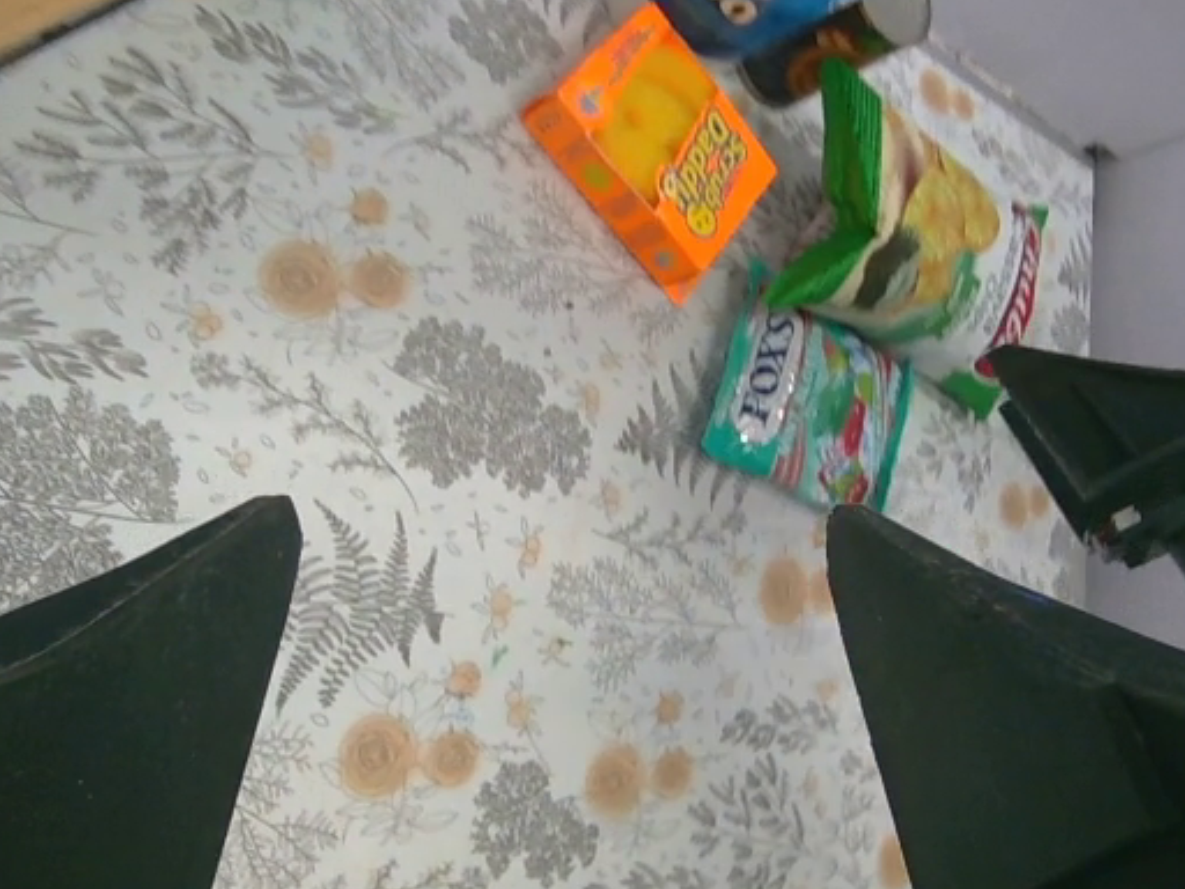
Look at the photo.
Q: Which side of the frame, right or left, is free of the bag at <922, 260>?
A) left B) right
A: A) left
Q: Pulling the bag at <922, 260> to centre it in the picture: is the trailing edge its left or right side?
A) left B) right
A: B) right
